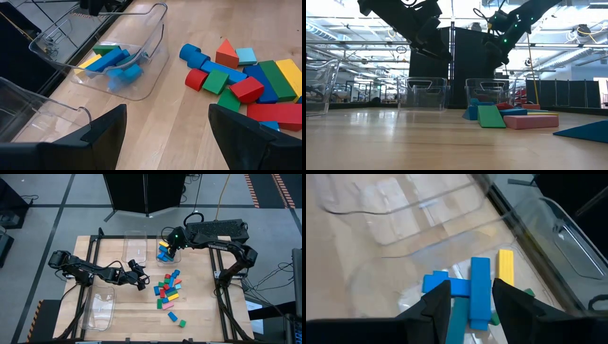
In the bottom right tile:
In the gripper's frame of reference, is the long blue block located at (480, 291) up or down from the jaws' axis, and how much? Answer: 6.8 centimetres down.
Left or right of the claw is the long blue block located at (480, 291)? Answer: Going by the photo, right.
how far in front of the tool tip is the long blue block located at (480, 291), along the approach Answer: 9.9 centimetres from the fingertips.
